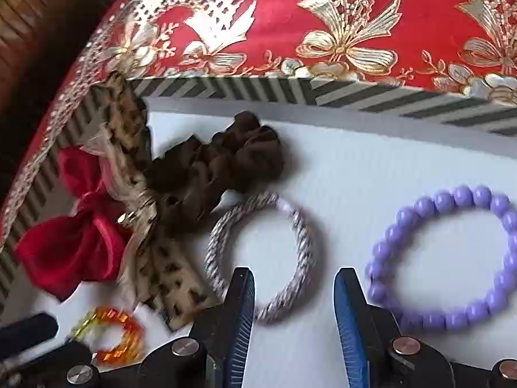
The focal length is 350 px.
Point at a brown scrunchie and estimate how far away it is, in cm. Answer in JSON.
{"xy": [191, 178], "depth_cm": 17.8}
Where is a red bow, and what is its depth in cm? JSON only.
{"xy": [60, 253], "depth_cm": 17.5}
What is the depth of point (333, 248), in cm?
15.6
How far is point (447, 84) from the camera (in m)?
0.179
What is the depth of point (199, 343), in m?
0.079
